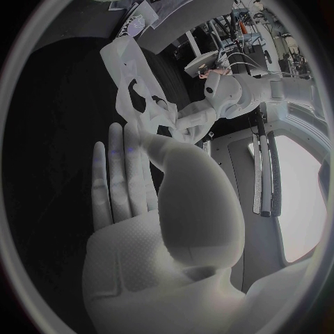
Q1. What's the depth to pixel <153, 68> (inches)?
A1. Approximately 36.9 in

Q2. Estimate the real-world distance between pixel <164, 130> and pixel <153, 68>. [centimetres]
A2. Approximately 70.5 cm

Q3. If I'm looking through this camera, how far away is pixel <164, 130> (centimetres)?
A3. Approximately 96.8 cm

